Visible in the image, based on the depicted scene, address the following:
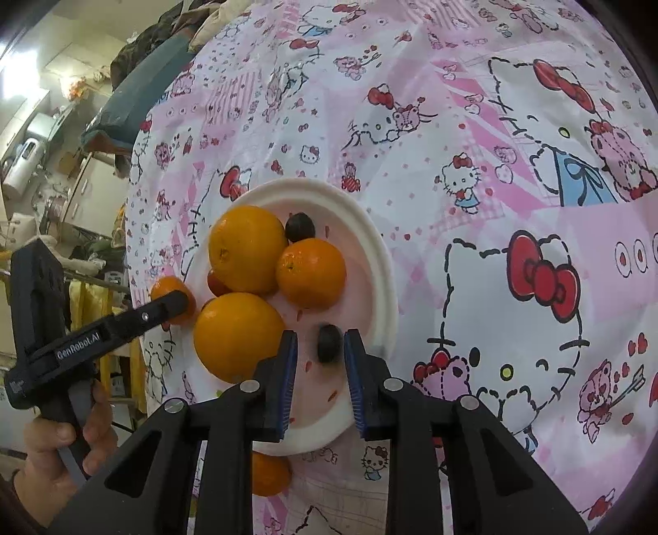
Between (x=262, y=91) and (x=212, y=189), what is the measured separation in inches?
5.97

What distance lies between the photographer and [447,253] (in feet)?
0.39

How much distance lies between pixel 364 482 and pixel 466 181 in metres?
0.19

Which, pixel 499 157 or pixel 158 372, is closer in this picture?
pixel 499 157

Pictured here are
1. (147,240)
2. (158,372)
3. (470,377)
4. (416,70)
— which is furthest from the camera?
(147,240)

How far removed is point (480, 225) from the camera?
10.7 cm

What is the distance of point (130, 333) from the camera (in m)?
0.13

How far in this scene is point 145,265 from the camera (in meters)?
0.35

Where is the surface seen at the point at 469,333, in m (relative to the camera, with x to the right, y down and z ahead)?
(0.072, 0.029, 0.104)

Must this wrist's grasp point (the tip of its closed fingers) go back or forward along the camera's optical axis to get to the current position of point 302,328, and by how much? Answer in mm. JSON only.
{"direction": "forward", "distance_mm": 42}

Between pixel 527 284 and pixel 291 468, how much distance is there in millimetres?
189

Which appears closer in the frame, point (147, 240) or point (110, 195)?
point (147, 240)

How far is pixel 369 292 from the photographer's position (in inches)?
5.53

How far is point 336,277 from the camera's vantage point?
0.14 metres

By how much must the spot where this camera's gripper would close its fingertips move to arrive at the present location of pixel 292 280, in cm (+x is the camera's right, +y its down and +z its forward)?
(-1.6, -3.3, 1.5)

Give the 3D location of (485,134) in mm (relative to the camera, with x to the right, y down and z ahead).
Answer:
(102, -85, 113)

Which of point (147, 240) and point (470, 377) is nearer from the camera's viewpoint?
point (470, 377)

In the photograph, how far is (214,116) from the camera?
294 millimetres

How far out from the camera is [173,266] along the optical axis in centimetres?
26.0

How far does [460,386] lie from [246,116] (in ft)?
1.14

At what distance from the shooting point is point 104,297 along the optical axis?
1.21 m

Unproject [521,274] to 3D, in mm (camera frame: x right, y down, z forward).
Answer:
(95, 0, 91)

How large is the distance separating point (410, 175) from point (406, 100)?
0.07 metres

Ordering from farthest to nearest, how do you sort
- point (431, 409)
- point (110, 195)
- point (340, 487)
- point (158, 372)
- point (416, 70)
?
point (110, 195) → point (158, 372) → point (416, 70) → point (340, 487) → point (431, 409)

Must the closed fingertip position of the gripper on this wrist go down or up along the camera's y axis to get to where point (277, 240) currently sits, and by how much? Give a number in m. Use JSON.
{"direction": "up", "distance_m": 0.058}

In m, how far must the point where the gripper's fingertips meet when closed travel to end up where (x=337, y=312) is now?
0.03
